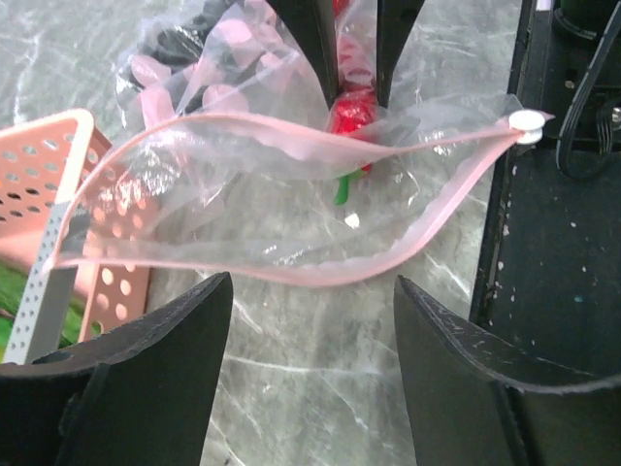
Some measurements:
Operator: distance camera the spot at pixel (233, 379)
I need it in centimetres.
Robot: 22.2 centimetres.
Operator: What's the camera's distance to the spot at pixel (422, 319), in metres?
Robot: 0.100 metres.
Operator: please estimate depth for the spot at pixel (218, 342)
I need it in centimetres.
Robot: 13.2 centimetres.
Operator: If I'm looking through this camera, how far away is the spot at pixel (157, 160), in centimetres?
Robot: 21.9 centimetres.
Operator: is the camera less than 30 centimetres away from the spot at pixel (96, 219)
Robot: Yes.
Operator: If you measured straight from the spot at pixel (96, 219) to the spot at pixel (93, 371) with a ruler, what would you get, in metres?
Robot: 0.164 metres.
